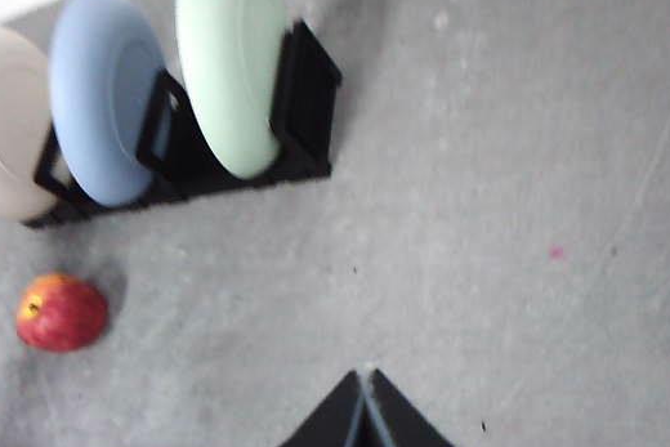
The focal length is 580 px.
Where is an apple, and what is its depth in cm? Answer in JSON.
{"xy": [63, 312], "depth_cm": 53.3}
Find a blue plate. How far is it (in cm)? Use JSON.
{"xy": [106, 54], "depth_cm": 47.8}
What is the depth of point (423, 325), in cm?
43.7
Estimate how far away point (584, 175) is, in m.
0.427
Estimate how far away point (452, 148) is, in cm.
48.4
